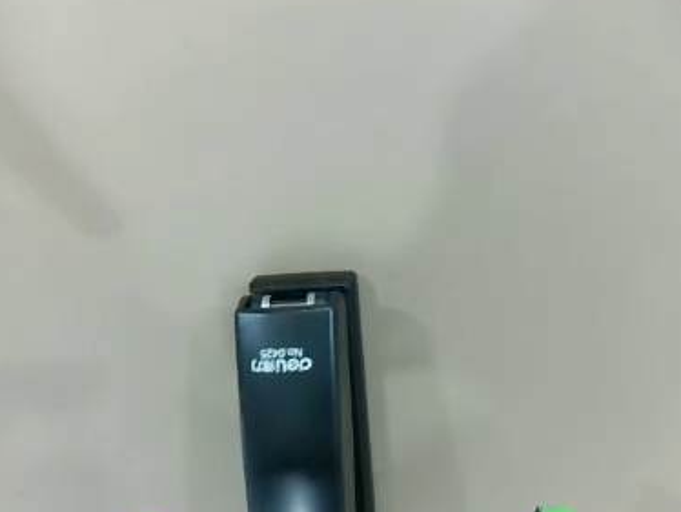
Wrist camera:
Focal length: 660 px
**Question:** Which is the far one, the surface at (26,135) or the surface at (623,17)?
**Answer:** The surface at (26,135), I'd say.

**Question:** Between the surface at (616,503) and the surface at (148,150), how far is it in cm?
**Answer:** Roughly 19.6 cm in a straight line.

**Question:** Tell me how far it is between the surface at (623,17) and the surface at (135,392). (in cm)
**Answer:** It comes to 19.8 cm.

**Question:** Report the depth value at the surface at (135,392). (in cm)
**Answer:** Approximately 21.9 cm.

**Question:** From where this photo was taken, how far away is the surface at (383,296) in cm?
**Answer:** The depth is 20.0 cm.

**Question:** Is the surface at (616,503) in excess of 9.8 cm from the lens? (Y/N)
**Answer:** Y

